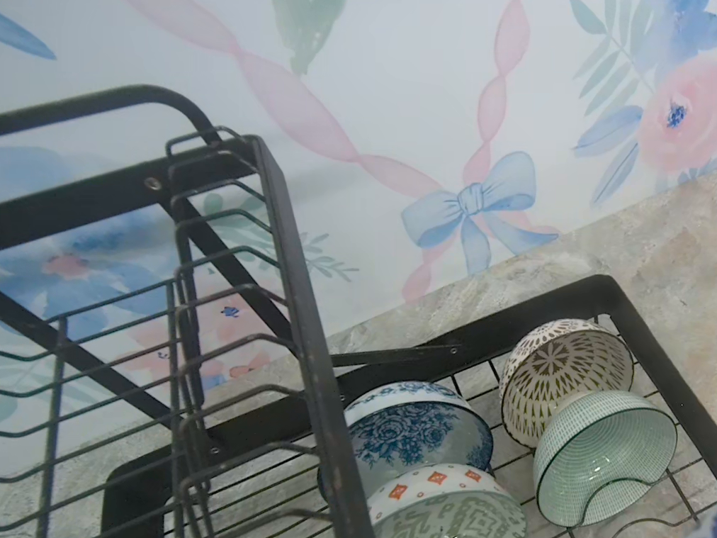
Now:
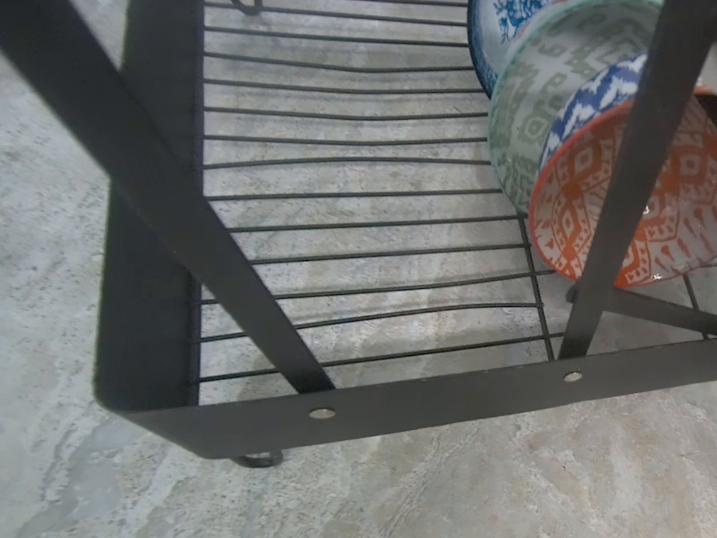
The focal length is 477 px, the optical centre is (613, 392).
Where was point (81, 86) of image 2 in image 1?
moved
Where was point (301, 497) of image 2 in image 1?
out of view
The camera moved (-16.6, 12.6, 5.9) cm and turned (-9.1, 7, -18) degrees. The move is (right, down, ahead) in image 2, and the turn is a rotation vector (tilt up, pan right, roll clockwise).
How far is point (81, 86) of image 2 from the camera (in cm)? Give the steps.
Same point in image 1: it moved, so can't triangulate
Depth ≈ 7.2 cm
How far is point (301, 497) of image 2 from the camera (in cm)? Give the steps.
Same point in image 1: out of view, so can't triangulate
Depth ≈ 21.5 cm
